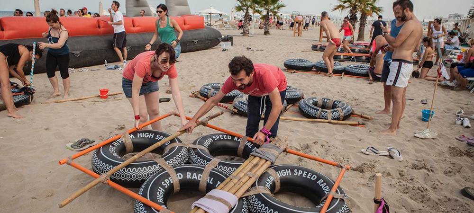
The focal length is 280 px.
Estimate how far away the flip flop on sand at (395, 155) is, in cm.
378.2
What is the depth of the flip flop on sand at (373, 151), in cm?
387.1
